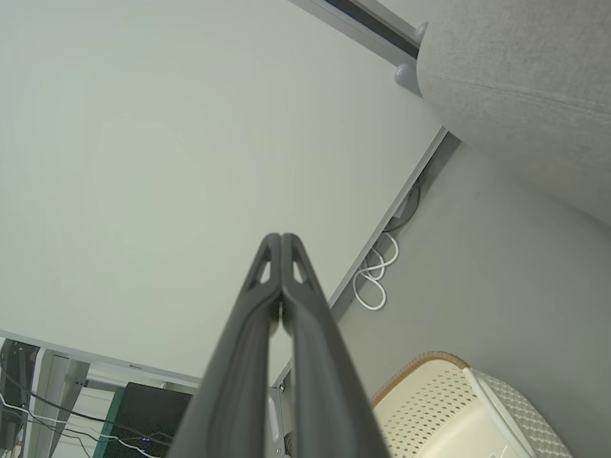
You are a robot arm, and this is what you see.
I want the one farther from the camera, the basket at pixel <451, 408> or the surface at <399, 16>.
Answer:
The surface at <399, 16>
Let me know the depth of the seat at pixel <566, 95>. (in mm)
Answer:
195 millimeters
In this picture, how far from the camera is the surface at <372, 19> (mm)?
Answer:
585 millimeters
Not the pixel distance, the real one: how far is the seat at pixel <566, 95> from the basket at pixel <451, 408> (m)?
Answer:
0.478 meters
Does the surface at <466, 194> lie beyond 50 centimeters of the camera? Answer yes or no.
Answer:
Yes
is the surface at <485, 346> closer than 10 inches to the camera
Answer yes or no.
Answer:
No
